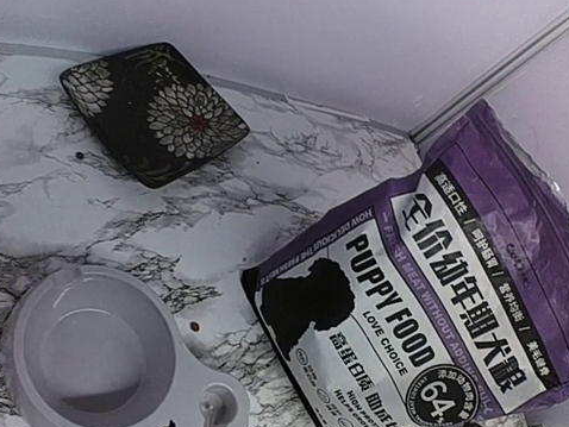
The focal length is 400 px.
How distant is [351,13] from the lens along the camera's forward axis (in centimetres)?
57.0

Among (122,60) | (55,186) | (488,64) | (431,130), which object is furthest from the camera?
(431,130)

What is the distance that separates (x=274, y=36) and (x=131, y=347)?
477 millimetres

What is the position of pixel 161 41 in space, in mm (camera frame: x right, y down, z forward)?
(-177, -246, 522)

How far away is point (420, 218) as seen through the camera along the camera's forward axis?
0.965ft

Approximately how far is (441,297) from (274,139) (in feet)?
1.214

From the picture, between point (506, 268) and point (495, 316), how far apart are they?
4.2cm

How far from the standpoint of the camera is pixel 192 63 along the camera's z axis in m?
0.579

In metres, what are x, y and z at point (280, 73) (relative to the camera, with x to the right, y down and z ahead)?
(-0.009, -0.236, 0.650)

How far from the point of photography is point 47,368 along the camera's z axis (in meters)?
0.271

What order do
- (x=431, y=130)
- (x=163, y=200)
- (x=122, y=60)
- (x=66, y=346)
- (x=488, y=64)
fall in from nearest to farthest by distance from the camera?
(x=66, y=346) → (x=163, y=200) → (x=122, y=60) → (x=488, y=64) → (x=431, y=130)

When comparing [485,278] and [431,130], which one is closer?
[485,278]

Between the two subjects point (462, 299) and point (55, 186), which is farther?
point (55, 186)

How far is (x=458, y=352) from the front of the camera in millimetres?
305

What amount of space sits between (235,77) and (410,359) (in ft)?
1.657

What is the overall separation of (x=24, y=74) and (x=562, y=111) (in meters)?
0.912

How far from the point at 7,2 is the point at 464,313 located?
60.7 cm

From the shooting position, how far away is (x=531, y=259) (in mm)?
277

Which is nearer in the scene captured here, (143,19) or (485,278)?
(485,278)

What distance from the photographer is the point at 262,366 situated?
39.5 cm

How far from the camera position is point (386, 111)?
82.9cm

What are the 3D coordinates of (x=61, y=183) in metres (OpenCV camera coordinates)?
(-0.228, -0.033, 0.369)

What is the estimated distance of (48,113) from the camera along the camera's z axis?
0.396 m
